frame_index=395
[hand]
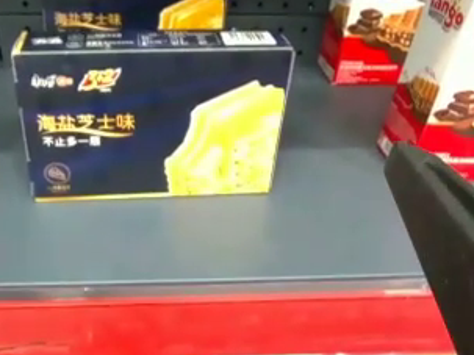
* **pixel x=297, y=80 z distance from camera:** 48.4cm
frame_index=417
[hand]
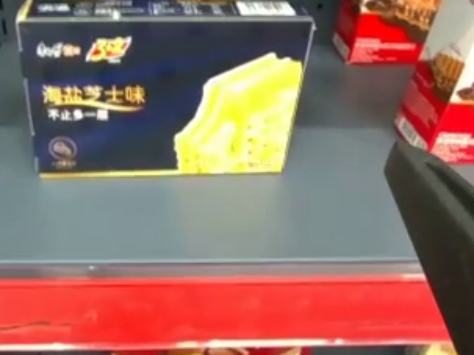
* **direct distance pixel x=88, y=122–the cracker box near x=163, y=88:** 4.7cm
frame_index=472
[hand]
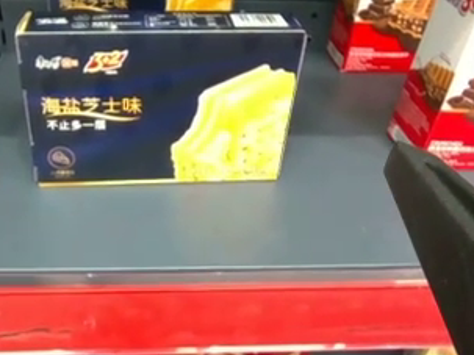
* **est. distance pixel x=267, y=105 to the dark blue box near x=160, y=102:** 6.5cm
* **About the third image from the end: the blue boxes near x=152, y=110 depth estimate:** 29.3cm
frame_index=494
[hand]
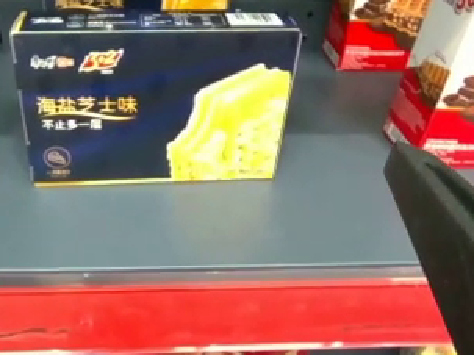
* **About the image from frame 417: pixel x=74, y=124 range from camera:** 28.3cm
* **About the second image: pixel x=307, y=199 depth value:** 31.8cm
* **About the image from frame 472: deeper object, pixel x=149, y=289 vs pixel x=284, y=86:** pixel x=284, y=86
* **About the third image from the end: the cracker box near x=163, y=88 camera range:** 28.2cm
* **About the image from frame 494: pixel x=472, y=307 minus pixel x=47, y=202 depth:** -20.1cm
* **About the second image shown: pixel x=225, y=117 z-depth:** 30.5cm
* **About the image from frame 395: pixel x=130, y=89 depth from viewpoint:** 28.1cm
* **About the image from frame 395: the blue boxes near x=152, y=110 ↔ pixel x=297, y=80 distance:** 22.3cm
